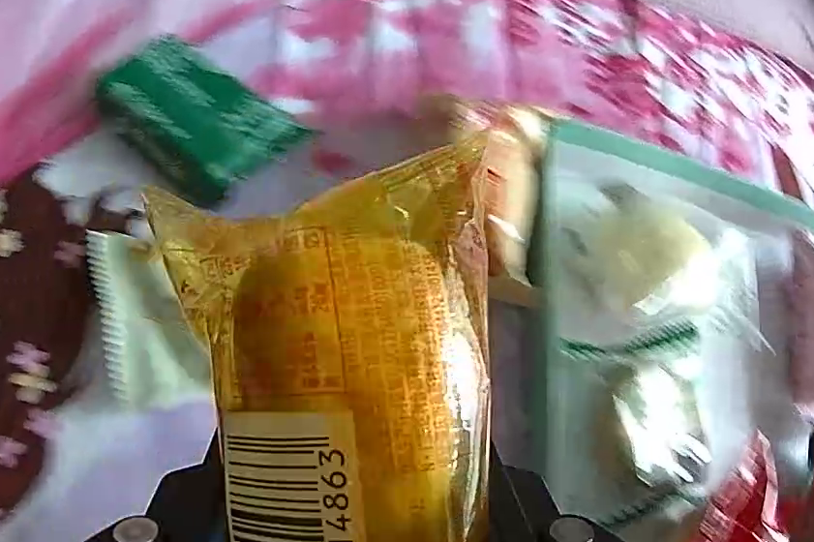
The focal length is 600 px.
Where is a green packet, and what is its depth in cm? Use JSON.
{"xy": [184, 112], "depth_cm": 21.3}
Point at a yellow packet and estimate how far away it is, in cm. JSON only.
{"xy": [340, 318], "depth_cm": 7.6}
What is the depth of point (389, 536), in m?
0.075
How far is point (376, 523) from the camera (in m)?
0.075
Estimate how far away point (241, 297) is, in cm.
8.1
